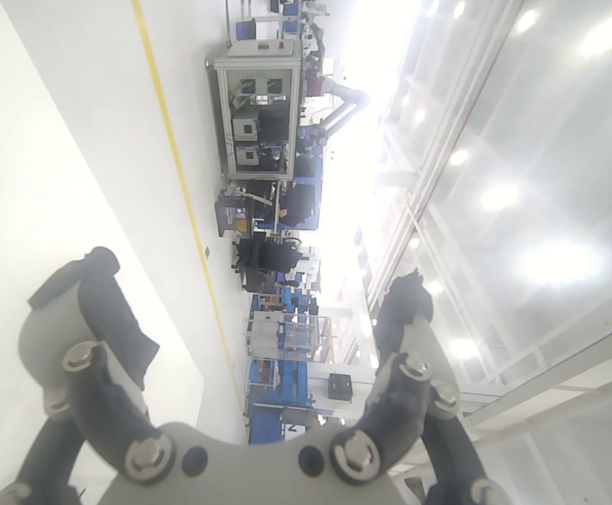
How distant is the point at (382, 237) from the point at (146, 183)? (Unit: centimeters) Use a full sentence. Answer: The point at (146, 183) and the point at (382, 237) are 937.7 centimeters apart.
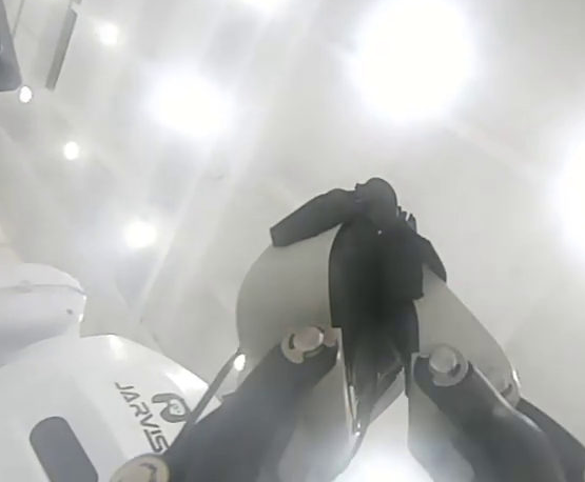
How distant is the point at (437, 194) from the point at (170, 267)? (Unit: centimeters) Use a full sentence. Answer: The point at (170, 267) and the point at (437, 194) are 233.2 centimeters apart.
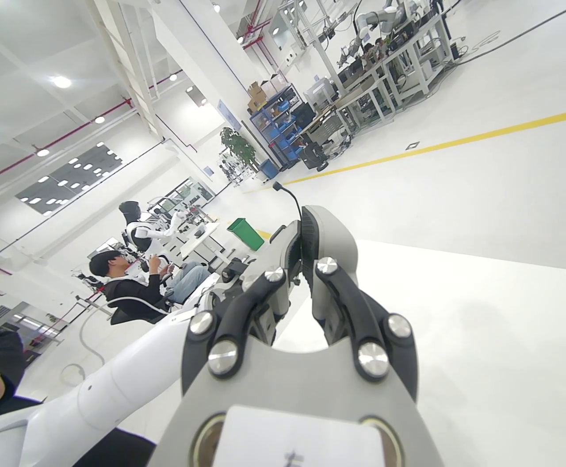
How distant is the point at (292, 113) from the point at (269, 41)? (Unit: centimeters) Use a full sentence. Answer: The point at (269, 41) and the point at (292, 113) are 352.4 centimeters apart.
